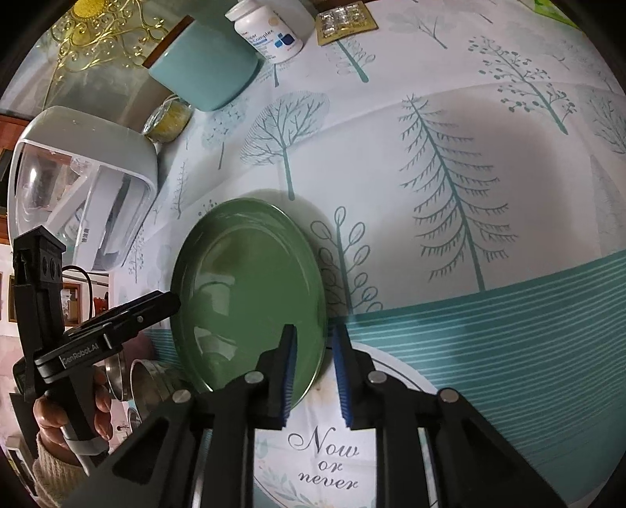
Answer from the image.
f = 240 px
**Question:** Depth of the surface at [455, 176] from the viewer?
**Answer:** Depth: 118 mm.

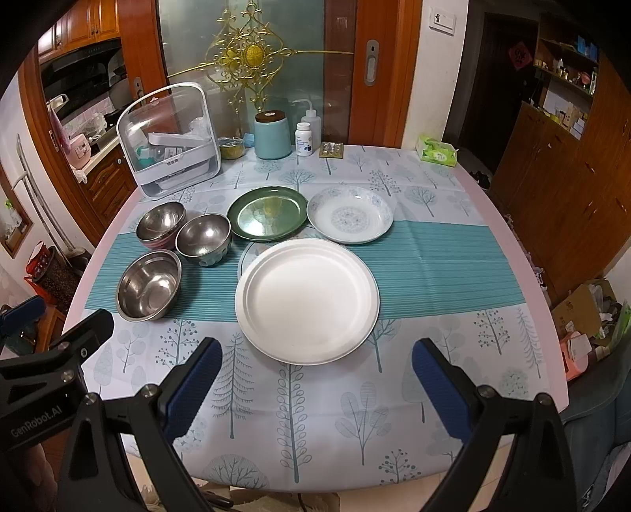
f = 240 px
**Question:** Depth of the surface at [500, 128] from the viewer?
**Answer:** Depth: 1812 mm.

